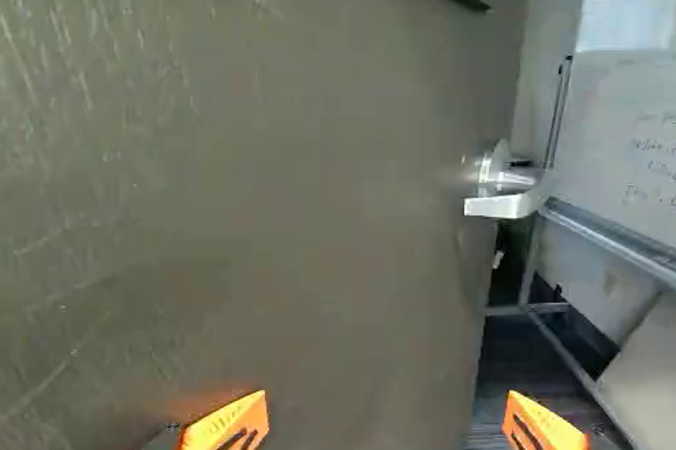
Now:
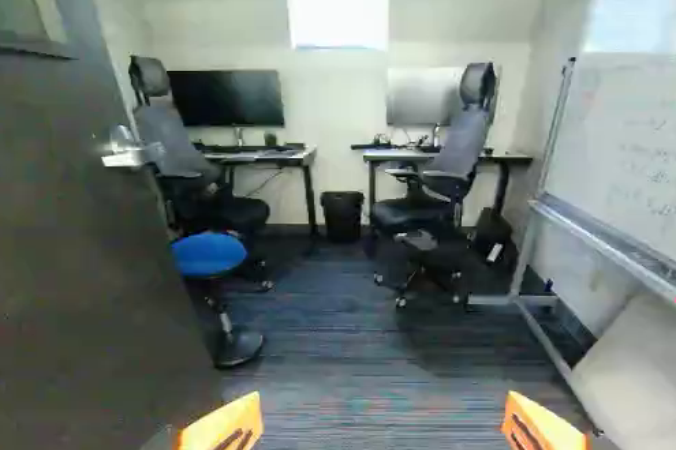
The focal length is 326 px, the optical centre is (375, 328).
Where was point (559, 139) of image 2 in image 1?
[561, 141]
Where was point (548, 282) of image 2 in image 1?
[556, 289]
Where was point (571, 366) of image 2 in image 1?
[594, 378]
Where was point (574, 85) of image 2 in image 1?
[573, 84]
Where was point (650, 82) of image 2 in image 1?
[662, 74]
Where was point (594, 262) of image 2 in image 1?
[607, 265]
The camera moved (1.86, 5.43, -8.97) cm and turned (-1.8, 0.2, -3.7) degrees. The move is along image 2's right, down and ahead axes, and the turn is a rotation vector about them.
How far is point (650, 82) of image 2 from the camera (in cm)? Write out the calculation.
In image 1: (662, 74)
Lens distortion: too large to triangulate
Depth by eye ≈ 93.4 cm
